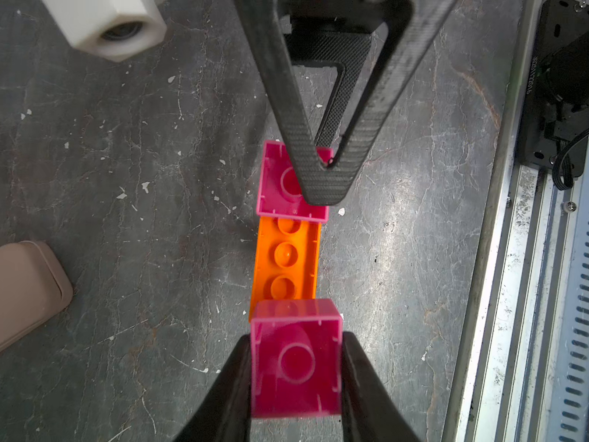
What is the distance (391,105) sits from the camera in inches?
3.14

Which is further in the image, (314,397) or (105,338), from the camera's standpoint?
(105,338)

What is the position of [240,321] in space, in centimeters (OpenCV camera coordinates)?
(-5.3, 9.1, 24.3)

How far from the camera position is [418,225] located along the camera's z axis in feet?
0.850

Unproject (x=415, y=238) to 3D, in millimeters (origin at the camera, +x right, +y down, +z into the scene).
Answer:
(126, 16, 258)

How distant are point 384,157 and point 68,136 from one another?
1.070ft

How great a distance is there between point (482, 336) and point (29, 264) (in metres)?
0.424

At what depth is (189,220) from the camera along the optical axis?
249mm

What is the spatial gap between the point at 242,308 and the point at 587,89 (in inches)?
15.59

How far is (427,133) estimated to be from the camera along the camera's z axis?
0.268 metres

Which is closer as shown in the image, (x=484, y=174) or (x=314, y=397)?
(x=314, y=397)

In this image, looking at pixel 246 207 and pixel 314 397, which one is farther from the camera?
pixel 246 207

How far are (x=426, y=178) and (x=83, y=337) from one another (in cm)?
36.9

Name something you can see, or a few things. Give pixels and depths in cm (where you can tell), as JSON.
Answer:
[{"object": "pink lego brick", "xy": [295, 358], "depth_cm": 8.0}, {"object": "beige-pink case", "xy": [1, 298]}]

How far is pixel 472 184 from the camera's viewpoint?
0.265 metres

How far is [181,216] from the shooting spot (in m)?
0.248

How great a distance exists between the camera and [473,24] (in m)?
0.282

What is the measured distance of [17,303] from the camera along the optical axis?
0.687ft
